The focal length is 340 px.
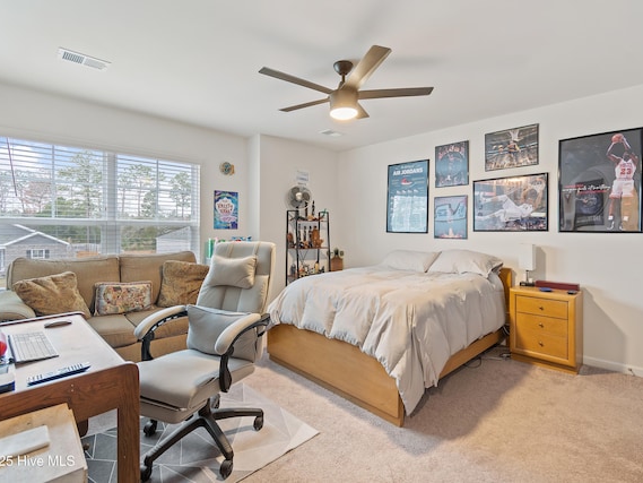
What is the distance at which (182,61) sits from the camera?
264cm

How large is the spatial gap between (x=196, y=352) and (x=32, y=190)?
2.46 meters

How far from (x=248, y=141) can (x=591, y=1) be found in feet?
12.8

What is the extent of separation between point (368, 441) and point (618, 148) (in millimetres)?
3318

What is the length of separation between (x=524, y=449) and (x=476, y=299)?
128 cm

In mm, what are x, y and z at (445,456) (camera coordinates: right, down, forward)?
(705, 1216, 1893)

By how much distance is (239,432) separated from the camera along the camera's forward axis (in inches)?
84.5

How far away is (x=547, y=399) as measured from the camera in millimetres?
2493

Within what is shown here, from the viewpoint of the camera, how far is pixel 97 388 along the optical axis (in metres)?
1.22

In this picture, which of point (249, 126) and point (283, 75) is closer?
point (283, 75)

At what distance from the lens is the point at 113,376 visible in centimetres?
125

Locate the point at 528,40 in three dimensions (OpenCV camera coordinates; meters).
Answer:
(1.40, -1.36, 2.24)

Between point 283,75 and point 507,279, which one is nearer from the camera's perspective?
point 283,75

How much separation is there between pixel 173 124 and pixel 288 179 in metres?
1.59

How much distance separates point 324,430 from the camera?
217 cm

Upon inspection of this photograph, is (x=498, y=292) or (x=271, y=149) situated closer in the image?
(x=498, y=292)

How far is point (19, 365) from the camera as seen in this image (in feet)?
4.35

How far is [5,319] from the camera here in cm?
226

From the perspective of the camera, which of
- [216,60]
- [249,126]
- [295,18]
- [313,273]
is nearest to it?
[295,18]

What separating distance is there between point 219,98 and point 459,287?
289 centimetres

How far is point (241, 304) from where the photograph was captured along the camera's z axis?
2.45 m

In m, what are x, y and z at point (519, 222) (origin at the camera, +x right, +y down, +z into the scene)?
(2.15, -0.21, 3.61)

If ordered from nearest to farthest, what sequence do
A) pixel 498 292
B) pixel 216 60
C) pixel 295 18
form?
1. pixel 295 18
2. pixel 216 60
3. pixel 498 292
